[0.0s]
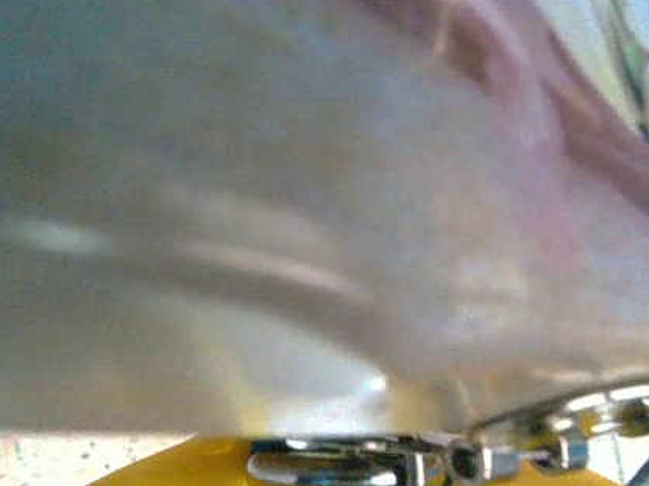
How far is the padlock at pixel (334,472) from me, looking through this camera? 7.0 cm
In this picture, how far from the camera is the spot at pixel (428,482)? 7.1 cm
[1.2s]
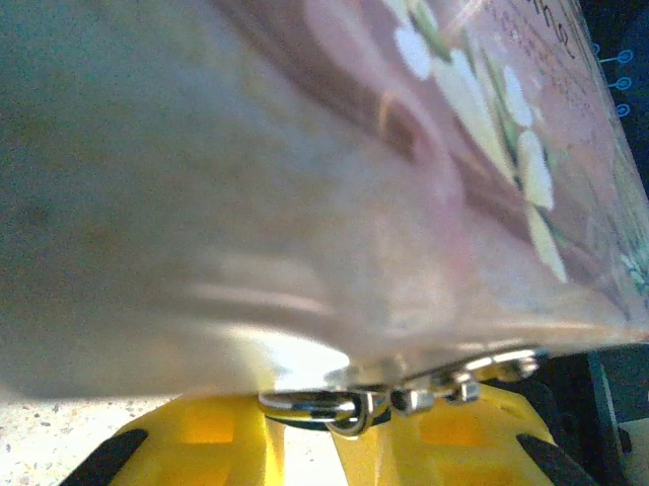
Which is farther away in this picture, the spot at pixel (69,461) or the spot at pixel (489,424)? the spot at pixel (69,461)
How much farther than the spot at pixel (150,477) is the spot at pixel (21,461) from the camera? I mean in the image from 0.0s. 6.9 cm
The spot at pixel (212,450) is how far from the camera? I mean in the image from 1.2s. 5.8 cm
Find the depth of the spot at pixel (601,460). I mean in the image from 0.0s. 41.1 cm
